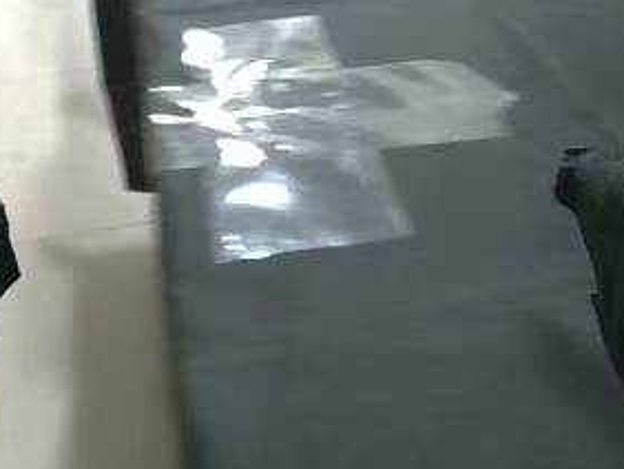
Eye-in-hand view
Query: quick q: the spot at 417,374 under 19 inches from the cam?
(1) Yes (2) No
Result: (1)
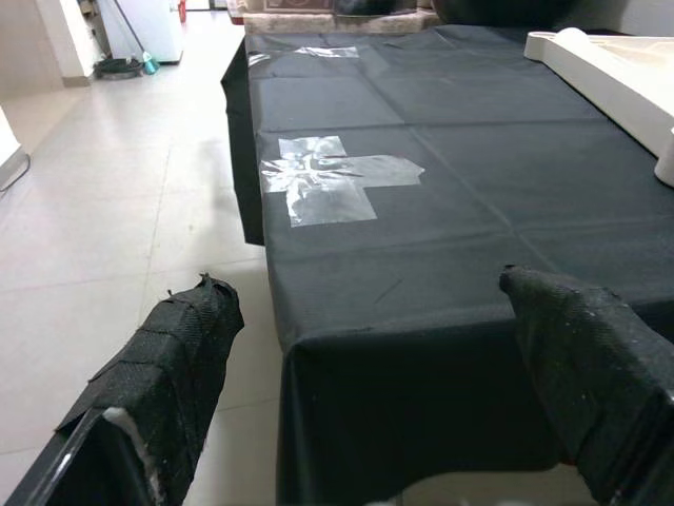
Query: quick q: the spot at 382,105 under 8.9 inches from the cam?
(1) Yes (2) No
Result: (2)
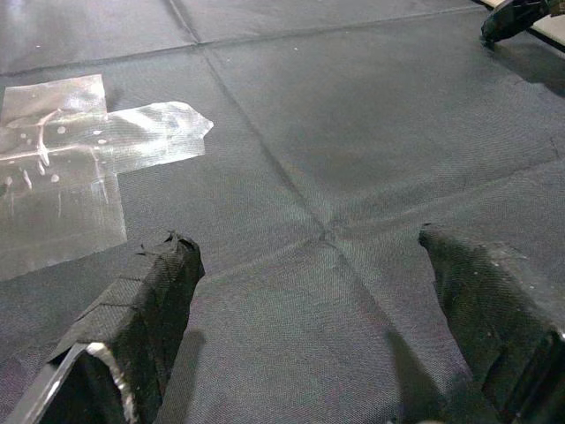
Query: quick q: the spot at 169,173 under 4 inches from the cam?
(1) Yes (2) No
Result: (2)
